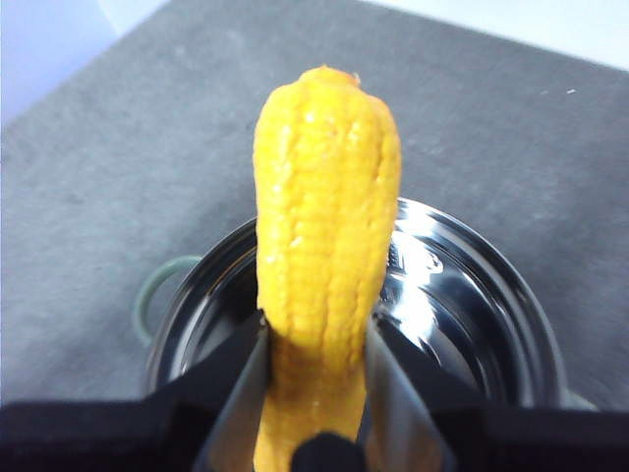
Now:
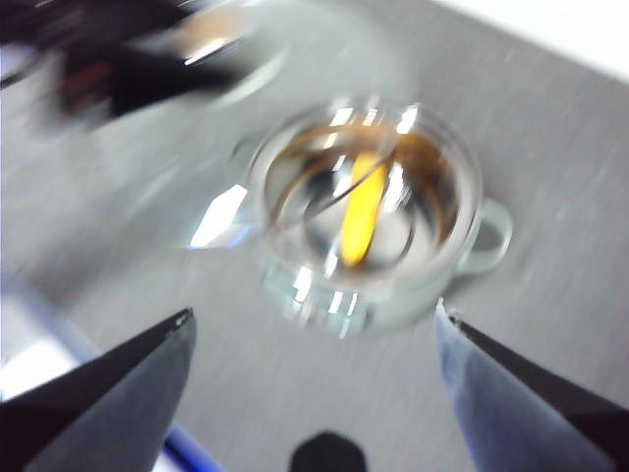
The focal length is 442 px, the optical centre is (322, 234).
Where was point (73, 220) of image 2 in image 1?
out of view
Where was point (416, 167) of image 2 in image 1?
[448, 292]
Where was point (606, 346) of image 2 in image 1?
out of view
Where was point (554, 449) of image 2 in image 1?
on the gripper
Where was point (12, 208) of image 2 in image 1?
out of view
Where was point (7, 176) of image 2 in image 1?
out of view
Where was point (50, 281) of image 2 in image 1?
out of view
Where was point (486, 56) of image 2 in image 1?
[546, 91]
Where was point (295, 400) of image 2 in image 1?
out of view
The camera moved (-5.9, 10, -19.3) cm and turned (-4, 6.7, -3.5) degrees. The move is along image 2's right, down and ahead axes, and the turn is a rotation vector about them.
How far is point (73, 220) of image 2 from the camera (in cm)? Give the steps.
Same point in image 1: out of view, so can't triangulate
Estimated depth ≈ 59.9 cm
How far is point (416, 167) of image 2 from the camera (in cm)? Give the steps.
Same point in image 1: (448, 292)
Lens distortion: small
Without the rotation = (448, 292) rotated by (4, -6.7, 3.5) degrees = (390, 266)
Shift in y = 266 − 167 = 99 px
Pixels from centre = 266 − 234 = 32 px
Depth = (focal length × move down − pixels from centre × move ahead) / shift = (442 × 10 − 32 × (-19.3)) / 99 = (4420 − (-617.6)) / 99 = 5037.6 / 99 = 50.9 cm
